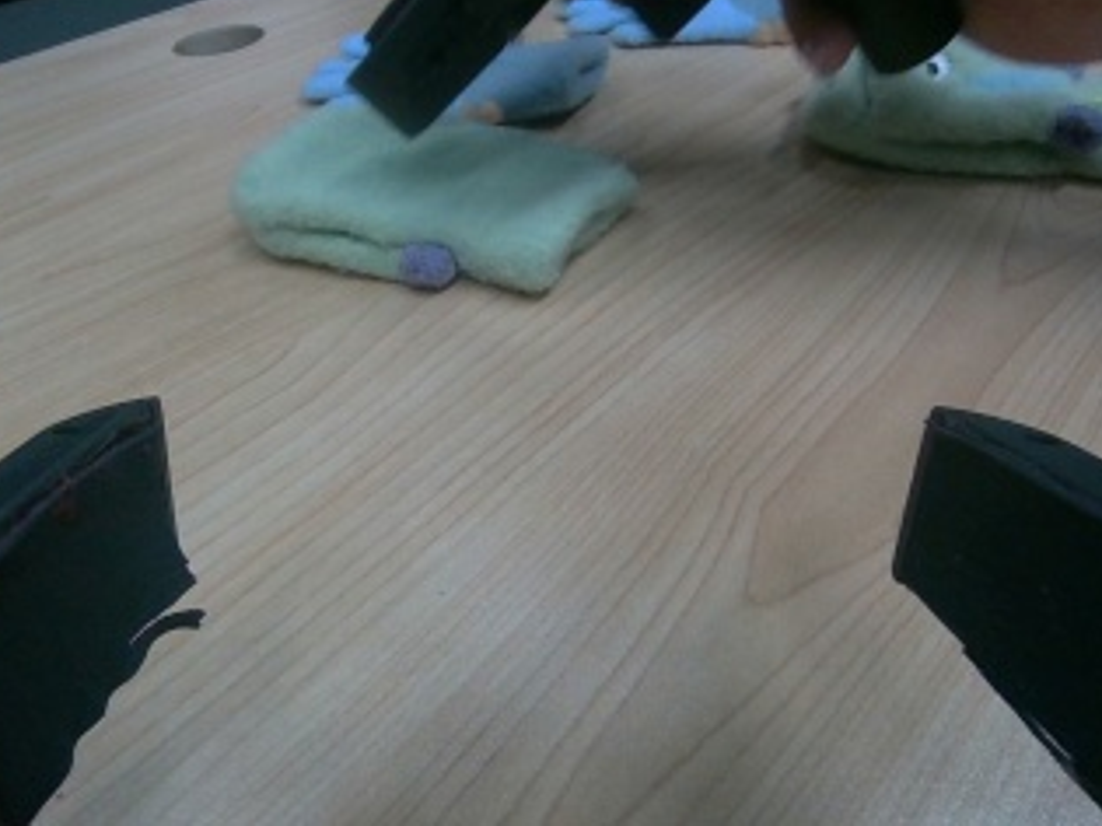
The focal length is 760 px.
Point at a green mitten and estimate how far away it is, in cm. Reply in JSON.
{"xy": [477, 201], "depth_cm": 21.8}
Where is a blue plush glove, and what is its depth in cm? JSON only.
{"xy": [540, 82], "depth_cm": 28.5}
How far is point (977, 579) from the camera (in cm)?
7.9
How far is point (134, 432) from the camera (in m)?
0.082
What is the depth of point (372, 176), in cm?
22.8
